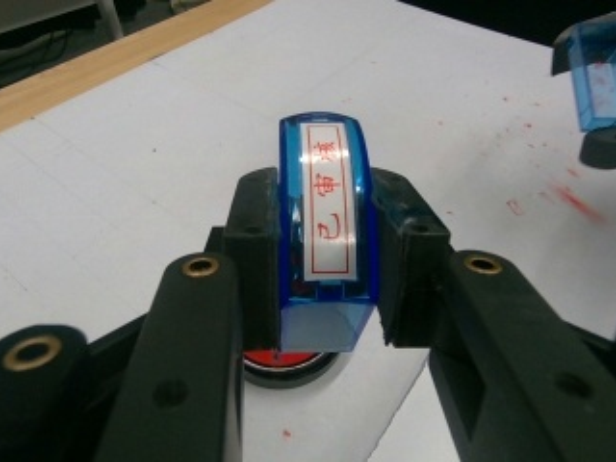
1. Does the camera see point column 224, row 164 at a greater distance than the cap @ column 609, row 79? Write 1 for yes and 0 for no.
1
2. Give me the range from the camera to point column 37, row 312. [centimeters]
About 22.1 cm.
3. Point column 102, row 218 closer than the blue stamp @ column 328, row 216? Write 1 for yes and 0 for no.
0
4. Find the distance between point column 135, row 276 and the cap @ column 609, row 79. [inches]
About 10.0 in apart.
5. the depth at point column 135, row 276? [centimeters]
It's about 23.9 cm away.
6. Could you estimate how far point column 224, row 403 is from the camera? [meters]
Point column 224, row 403 sits about 0.050 m away.
